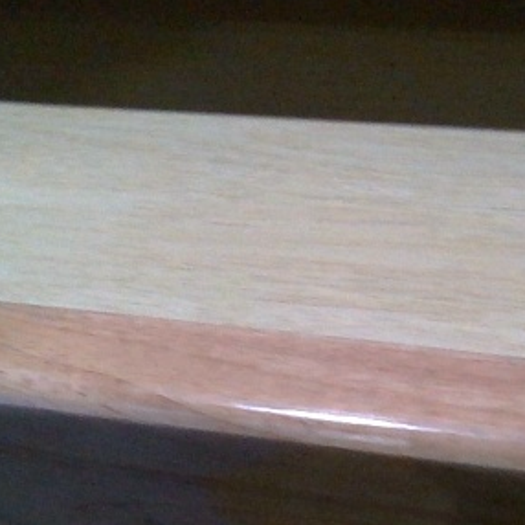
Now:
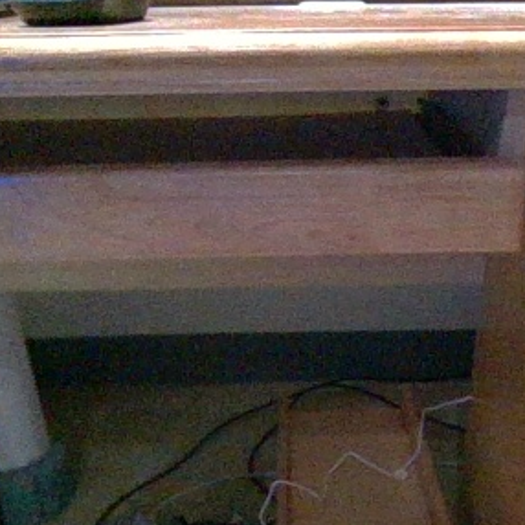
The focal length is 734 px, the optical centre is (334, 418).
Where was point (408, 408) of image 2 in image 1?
out of view
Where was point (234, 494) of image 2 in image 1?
hidden
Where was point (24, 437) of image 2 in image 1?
hidden
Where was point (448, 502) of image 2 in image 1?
out of view
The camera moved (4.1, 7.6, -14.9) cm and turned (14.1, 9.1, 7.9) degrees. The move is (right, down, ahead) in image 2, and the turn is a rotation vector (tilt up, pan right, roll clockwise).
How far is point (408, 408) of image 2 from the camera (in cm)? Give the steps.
Match in image 1: out of view, so can't triangulate
Depth: about 140.5 cm
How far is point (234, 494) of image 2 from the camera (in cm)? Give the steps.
Match in image 1: hidden, so can't triangulate
Depth: about 131.6 cm
